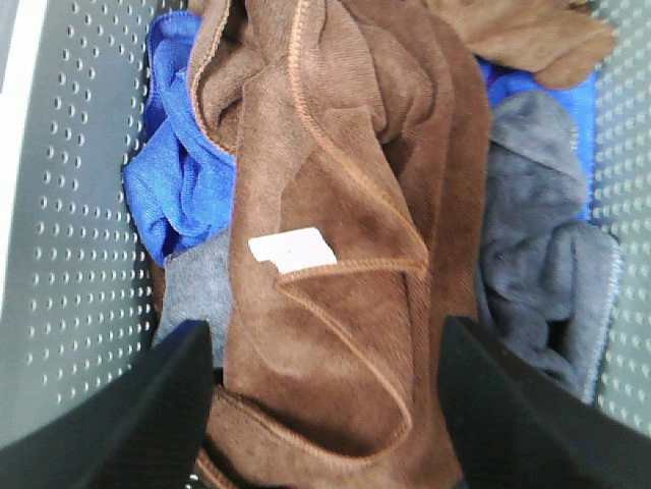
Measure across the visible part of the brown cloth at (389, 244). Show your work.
Real size ~ 11.4 cm
Opposite edges: (232, 244), (477, 244)
Size in pixels = 477 - 232 = 245 px
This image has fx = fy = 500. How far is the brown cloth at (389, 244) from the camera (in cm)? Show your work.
Depth = focal length * real size / size in pixels = 500 * 11.4 / 245 = 23.3 cm
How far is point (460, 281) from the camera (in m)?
0.228
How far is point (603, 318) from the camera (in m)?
0.238
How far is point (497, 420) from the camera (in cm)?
8.8
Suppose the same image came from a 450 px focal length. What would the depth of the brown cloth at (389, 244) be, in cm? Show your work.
Depth = focal length * real size / size in pixels = 450 * 11.4 / 245 = 20.9 cm
